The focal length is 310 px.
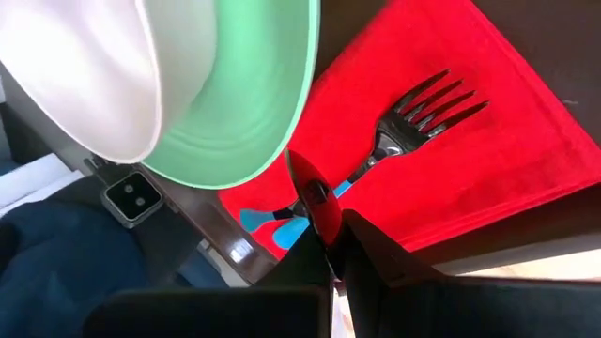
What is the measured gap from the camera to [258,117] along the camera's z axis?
201 mm

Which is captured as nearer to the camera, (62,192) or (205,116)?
(205,116)

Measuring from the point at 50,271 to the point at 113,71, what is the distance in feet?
2.05

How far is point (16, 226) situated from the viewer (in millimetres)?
643

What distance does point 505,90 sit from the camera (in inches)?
4.91

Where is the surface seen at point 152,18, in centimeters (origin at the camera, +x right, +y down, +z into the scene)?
(-5.9, -5.8, 11.4)

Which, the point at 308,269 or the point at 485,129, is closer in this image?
the point at 308,269

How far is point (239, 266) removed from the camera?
1.077 ft

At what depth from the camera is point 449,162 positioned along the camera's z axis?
0.499ft

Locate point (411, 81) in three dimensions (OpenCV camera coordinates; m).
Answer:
(0.048, -0.042, 0.142)

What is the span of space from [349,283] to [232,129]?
0.16 meters

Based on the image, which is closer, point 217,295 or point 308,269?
point 217,295

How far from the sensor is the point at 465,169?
0.15 m

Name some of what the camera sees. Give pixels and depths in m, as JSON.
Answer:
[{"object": "fork", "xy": [419, 122], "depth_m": 0.149}]

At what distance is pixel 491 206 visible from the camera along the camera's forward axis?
0.15 metres

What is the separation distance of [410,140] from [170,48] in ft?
0.39

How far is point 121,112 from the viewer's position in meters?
0.22

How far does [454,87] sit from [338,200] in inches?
3.93
